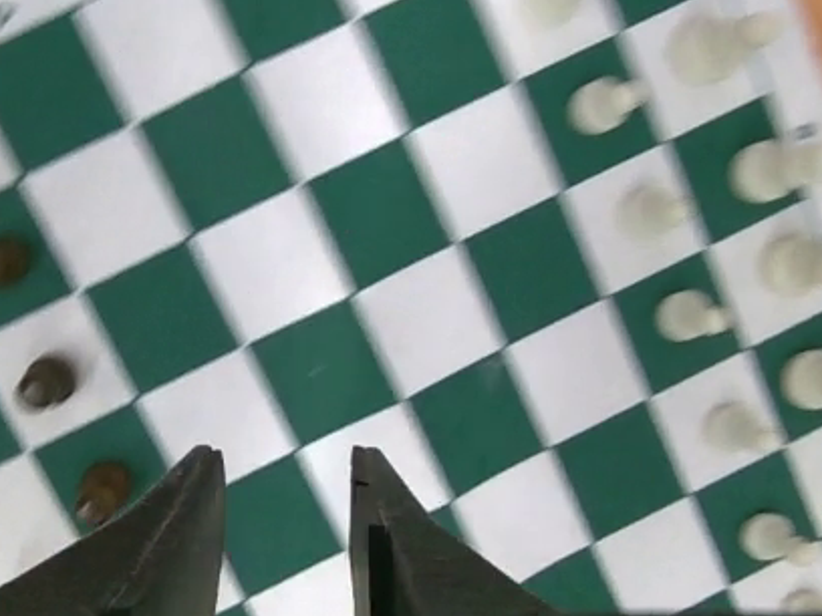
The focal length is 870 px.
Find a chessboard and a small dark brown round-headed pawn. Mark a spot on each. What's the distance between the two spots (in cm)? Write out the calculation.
Chessboard: at (349, 162), depth ≈ 26.7 cm
Small dark brown round-headed pawn: at (105, 484), depth ≈ 26.6 cm
Difference across the image ≈ 12.4 cm
Depth difference = 26.7 − 26.6 = 0.1 cm
Total distance = √(difference across the image² + depth difference²) = √(12.4² + 0.1²) = 12.4 cm
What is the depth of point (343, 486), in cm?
28.1
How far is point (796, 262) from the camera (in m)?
0.28
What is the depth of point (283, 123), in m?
0.26
